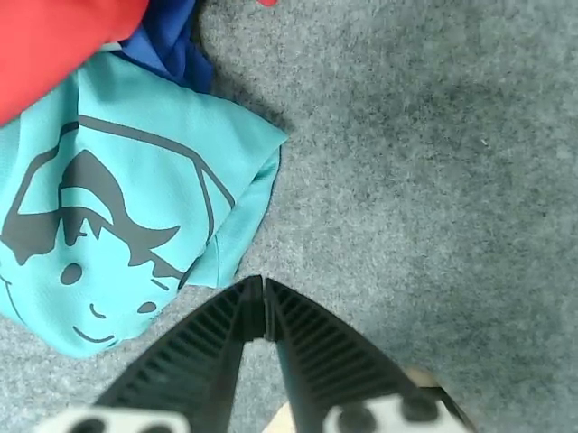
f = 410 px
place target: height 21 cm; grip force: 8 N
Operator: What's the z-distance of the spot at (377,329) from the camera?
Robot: 9.3 inches.
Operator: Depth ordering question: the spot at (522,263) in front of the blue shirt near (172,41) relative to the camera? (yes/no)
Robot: No.
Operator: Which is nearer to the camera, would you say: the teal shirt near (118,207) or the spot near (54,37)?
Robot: The spot near (54,37).
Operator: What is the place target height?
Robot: 21 cm
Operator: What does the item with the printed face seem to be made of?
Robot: Soft fabric
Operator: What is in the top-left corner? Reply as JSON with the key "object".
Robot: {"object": "red cloth"}
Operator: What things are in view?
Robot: Teal, red and dark blue fabric items on a grey speckled surface, with a black and white gripper at the bottom.
